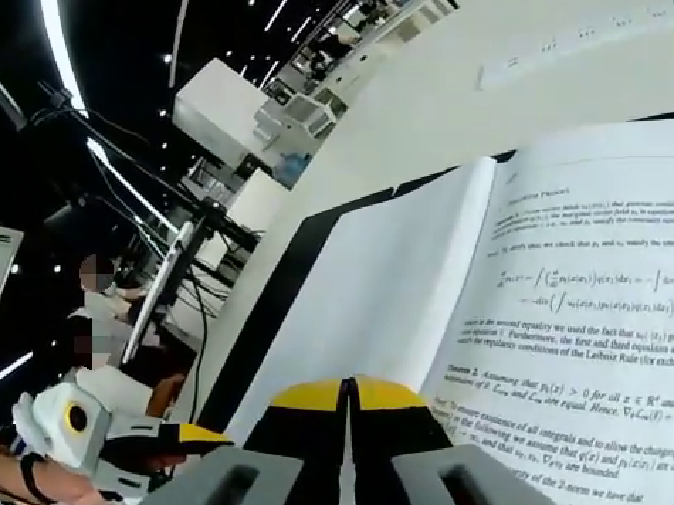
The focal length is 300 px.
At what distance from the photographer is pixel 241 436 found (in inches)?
8.09

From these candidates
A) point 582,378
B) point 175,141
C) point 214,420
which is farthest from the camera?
point 175,141

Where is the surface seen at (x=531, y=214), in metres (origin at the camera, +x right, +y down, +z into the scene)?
(0.083, -0.016, 0.107)

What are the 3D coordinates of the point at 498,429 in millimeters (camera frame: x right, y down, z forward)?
(51, 56, 73)

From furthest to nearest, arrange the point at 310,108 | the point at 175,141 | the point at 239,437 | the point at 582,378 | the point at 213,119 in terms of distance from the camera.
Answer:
the point at 175,141 → the point at 213,119 → the point at 310,108 → the point at 239,437 → the point at 582,378

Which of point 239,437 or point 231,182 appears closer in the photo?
point 239,437

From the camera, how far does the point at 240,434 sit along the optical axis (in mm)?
208

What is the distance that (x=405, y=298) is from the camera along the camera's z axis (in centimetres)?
15.3

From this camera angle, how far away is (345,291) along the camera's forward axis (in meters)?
0.21

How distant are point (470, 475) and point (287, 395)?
0.06 meters

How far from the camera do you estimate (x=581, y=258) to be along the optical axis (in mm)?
80

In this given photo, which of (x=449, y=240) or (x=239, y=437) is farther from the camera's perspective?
(x=239, y=437)

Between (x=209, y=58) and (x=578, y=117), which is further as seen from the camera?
(x=209, y=58)

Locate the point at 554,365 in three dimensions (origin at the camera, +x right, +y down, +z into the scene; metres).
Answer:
(0.067, 0.036, 0.070)

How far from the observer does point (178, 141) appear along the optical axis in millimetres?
4323

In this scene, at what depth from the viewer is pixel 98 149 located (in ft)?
1.19

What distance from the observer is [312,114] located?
9.547ft

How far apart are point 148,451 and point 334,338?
0.21 m

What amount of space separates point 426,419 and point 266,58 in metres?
5.76

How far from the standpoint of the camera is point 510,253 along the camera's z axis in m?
0.11

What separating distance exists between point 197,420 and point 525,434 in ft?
1.22

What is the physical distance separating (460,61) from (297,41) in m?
5.48

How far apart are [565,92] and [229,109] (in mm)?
4564
